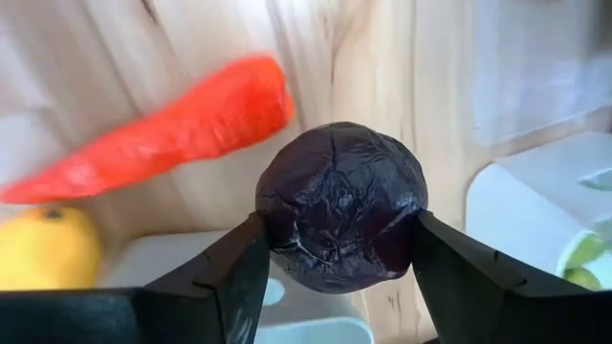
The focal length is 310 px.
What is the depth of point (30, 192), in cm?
13.8
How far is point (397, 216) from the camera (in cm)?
9.6
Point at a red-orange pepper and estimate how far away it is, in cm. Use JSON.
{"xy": [232, 111], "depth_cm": 13.1}
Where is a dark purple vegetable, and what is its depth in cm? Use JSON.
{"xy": [340, 200], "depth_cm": 9.3}
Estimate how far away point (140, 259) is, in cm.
15.8
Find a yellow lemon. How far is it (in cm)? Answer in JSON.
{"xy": [50, 240], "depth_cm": 13.5}
